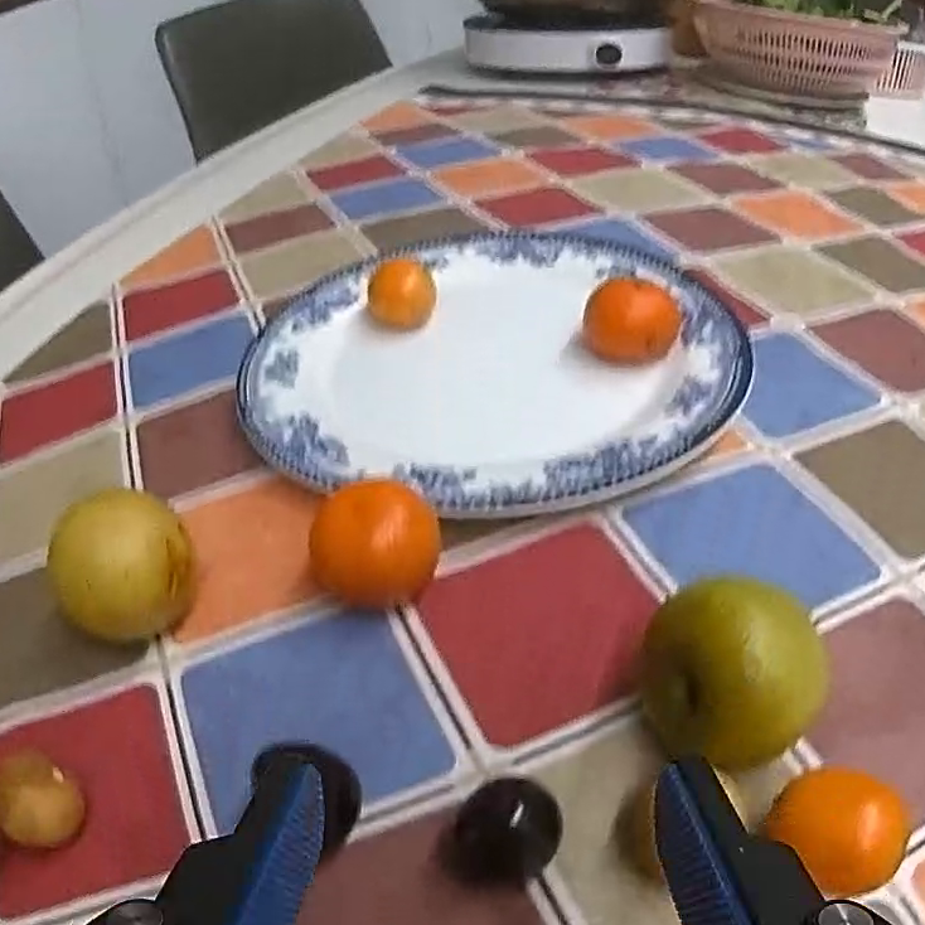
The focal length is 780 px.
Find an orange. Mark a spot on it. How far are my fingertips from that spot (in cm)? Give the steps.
Where the fingertips would meet: pixel (494, 777), depth ≈ 12.9 cm
Orange: pixel (374, 533), depth ≈ 22.0 cm
Ahead = object depth − fingertip depth = 22.0 − 12.9 = 9.1 cm
Right of the fingertips ≈ -3.3 cm
Down from the fingertips ≈ -4.5 cm
Distance = √(ahead² + right² + down²) = √(9.1² + (-3.3)² + (-4.5)²) = 10.7 cm
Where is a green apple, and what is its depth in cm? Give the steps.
Pixel: (731, 671)
Edges: (734, 576), (734, 769)
Size in pixels = 769 − 576 = 193 px
Real size ≈ 4.6 cm
Depth = focal length × real size ÷ size in pixels = 780 × 4.6 ÷ 193 = 18.6 cm
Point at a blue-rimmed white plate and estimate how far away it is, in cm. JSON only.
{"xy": [487, 408], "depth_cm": 30.4}
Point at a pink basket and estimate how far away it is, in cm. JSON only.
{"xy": [808, 56], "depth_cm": 58.8}
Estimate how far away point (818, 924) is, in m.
0.076
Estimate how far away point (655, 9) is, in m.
0.688
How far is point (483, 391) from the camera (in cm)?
31.2
